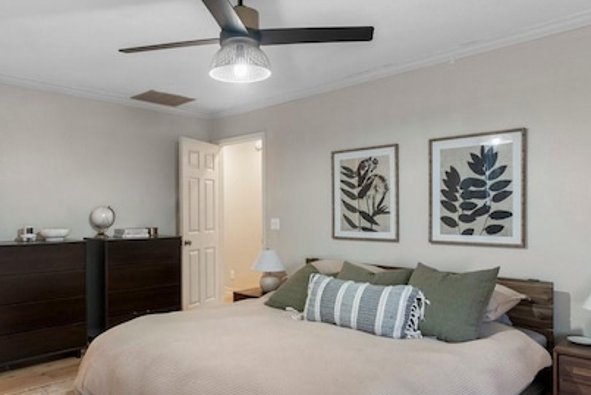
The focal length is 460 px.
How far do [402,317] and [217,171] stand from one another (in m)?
3.33

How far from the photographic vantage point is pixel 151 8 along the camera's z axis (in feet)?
8.69

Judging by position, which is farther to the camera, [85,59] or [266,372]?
[85,59]

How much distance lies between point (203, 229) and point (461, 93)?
306 cm

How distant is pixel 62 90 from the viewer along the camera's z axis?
13.8 feet

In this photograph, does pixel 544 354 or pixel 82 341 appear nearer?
pixel 544 354

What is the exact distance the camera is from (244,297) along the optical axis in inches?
173

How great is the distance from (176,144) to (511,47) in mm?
3462

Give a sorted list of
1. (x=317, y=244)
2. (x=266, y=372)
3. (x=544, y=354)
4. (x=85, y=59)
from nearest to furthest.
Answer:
(x=266, y=372) < (x=544, y=354) < (x=85, y=59) < (x=317, y=244)

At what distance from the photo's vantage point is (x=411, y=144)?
3905mm

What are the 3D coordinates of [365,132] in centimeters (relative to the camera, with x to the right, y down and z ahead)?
(61, -57, 419)

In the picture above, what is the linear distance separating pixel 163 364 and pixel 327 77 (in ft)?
9.54

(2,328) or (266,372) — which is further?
(2,328)

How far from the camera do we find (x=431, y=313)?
290 centimetres

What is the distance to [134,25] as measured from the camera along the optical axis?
2876 millimetres

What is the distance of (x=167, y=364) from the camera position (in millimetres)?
2256

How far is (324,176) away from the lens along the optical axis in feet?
14.6

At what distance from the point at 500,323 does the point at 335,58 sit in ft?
7.36

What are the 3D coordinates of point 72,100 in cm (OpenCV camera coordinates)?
(-221, -96, 431)

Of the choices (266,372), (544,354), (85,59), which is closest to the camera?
(266,372)

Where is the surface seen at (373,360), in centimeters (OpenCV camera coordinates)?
(37, 80, 228)

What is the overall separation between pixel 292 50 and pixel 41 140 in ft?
8.19

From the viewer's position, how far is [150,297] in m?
4.41
